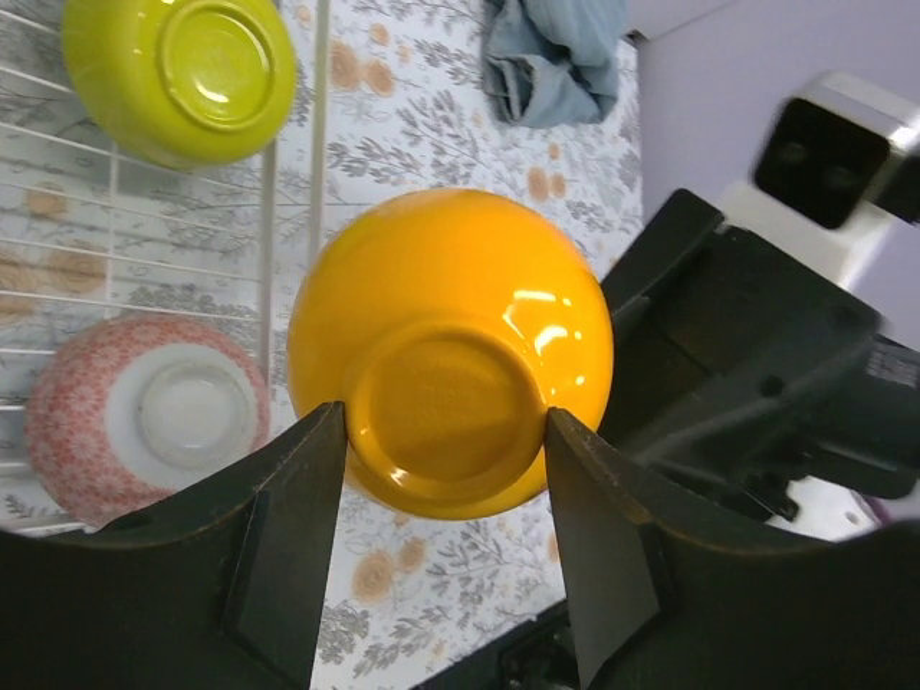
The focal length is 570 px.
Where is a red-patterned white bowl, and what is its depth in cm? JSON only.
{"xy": [148, 403], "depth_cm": 24.4}
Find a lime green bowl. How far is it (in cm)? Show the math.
Location: (187, 79)
Opposite edges: (74, 84), (293, 84)
Size in the image = 293 − 74 = 219 px
Physical size ≈ 10.3 cm
Depth = focal length × physical size / size in the image = 570 × 10.3 / 219 = 26.8 cm
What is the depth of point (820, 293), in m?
0.192
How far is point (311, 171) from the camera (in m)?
0.425
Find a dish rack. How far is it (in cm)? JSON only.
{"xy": [109, 236], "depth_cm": 32.9}
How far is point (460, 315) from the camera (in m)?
0.140
